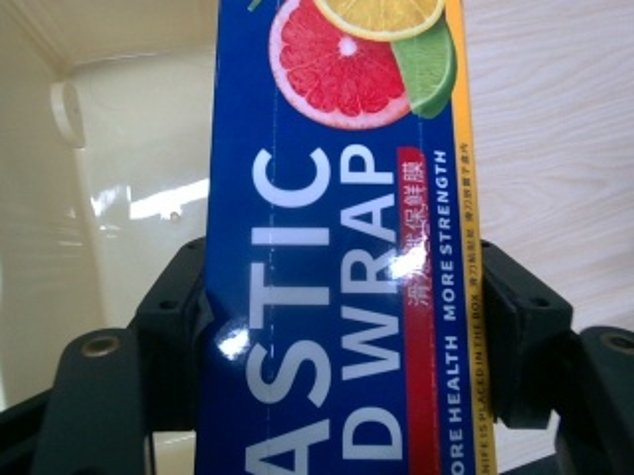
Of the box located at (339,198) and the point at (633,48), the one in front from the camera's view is the box located at (339,198).
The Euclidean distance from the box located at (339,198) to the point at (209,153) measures thirty centimetres.
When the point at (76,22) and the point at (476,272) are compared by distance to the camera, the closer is the point at (476,272).
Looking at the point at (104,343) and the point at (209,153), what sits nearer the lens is the point at (104,343).
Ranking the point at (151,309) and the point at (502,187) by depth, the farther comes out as the point at (502,187).
